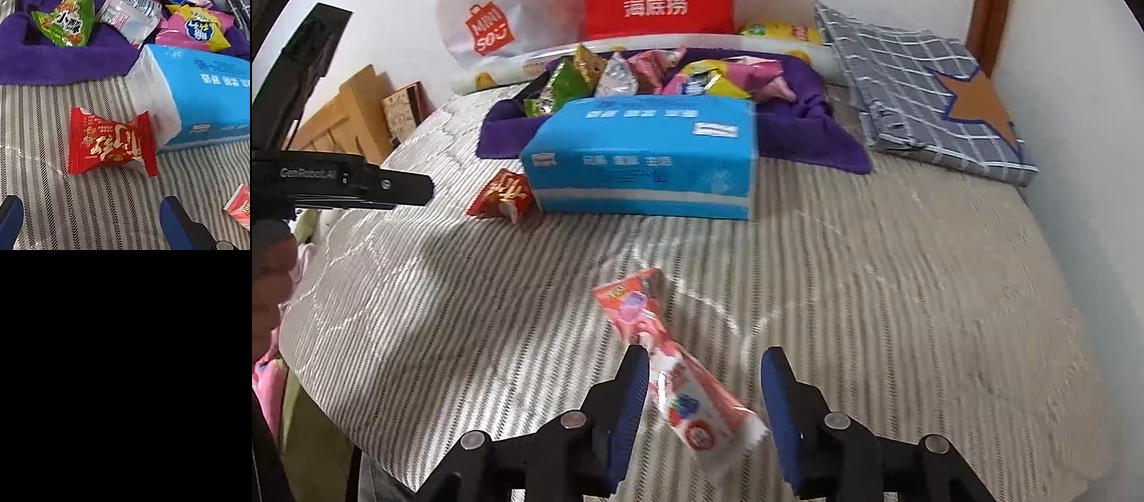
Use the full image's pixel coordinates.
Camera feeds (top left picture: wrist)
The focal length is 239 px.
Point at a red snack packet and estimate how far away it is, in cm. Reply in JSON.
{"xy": [111, 142], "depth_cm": 17.9}
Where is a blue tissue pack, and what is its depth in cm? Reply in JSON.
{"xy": [216, 98], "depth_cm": 17.6}
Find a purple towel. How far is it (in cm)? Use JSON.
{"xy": [34, 59], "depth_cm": 19.1}
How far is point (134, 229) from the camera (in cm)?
17.4
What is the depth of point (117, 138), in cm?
18.0
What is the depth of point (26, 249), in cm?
15.1
